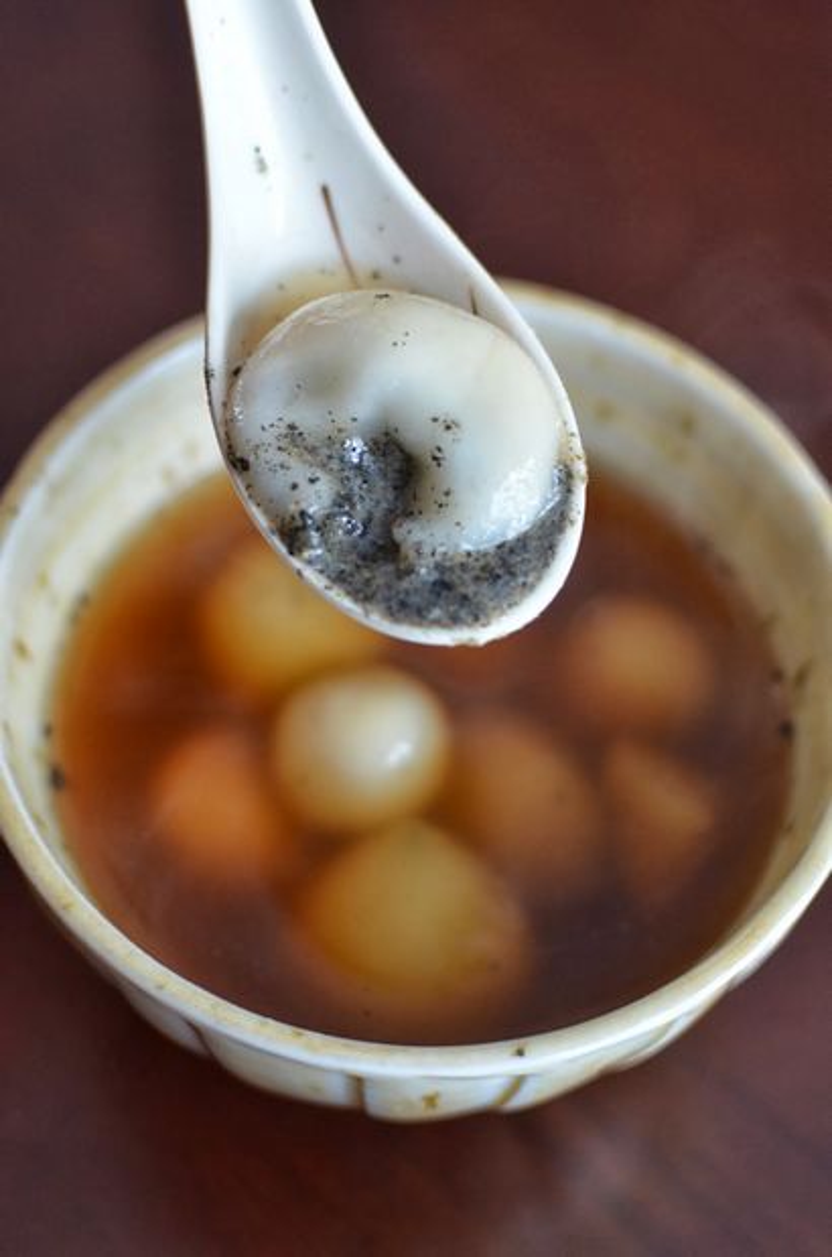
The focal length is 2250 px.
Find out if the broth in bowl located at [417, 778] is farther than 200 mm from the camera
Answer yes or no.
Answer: yes
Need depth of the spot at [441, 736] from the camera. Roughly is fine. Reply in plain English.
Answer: The depth of the spot at [441, 736] is 315 mm.
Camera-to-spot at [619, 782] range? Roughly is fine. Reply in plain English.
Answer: Judging by eye, the spot at [619, 782] is 314 mm from the camera.
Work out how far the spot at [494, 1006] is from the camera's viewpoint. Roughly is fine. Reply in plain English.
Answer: Seen from the camera, the spot at [494, 1006] lies at a depth of 290 mm.
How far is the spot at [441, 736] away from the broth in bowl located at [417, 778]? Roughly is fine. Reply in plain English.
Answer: Going straight from the spot at [441, 736] to the broth in bowl located at [417, 778] covers 9 mm.
